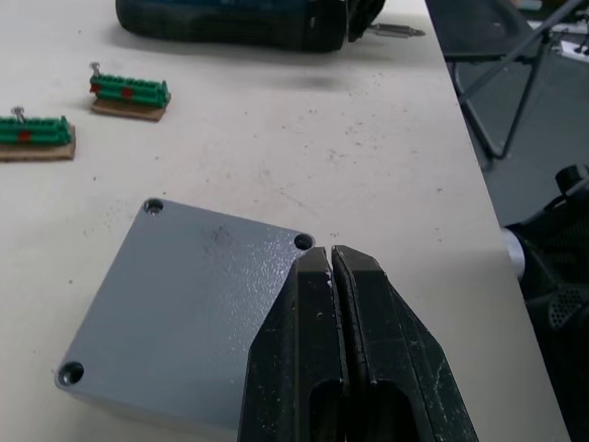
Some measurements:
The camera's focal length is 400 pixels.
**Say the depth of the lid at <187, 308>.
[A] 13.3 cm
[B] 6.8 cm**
[A] 13.3 cm

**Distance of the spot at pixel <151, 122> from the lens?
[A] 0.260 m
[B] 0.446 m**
[A] 0.260 m

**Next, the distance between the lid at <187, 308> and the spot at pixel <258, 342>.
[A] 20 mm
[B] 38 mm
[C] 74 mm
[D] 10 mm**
[C] 74 mm

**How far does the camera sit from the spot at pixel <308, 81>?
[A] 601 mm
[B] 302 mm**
[B] 302 mm

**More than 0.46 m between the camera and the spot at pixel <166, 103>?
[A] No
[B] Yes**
[A] No

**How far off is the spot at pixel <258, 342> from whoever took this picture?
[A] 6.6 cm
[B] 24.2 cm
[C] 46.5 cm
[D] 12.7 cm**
[A] 6.6 cm

